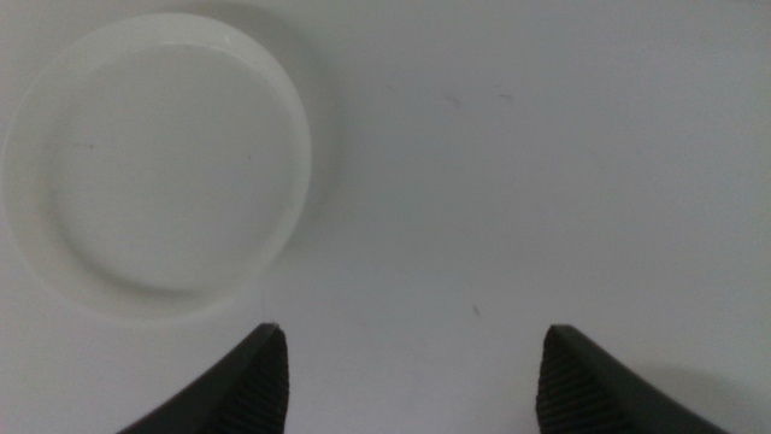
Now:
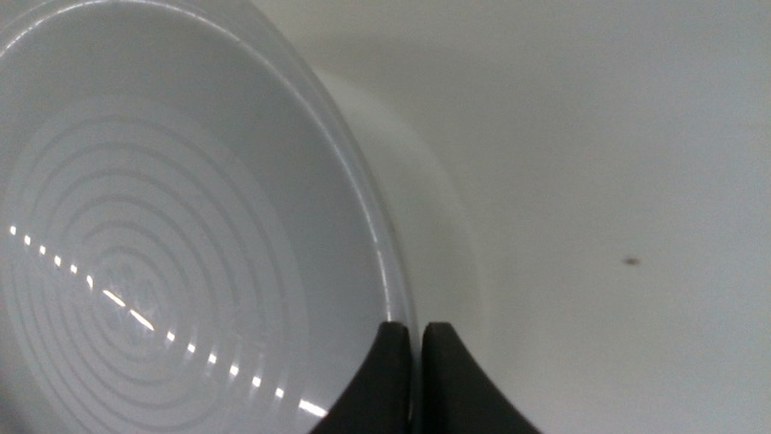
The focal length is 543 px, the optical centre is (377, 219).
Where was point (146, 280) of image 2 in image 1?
out of view
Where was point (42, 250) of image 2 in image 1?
out of view
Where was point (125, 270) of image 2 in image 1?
out of view
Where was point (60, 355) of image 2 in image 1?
out of view
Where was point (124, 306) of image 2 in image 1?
out of view
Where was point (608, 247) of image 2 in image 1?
out of view
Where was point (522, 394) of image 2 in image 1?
out of view
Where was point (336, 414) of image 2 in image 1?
on the gripper
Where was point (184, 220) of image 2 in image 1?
out of view
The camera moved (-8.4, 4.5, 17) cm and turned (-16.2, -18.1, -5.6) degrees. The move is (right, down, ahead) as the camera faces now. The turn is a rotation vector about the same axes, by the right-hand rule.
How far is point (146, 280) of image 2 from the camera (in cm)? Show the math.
Match in image 1: out of view, so can't triangulate
Depth ~ 15.1 cm
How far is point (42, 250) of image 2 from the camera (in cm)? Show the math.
Match in image 1: out of view, so can't triangulate
Depth ~ 15.8 cm
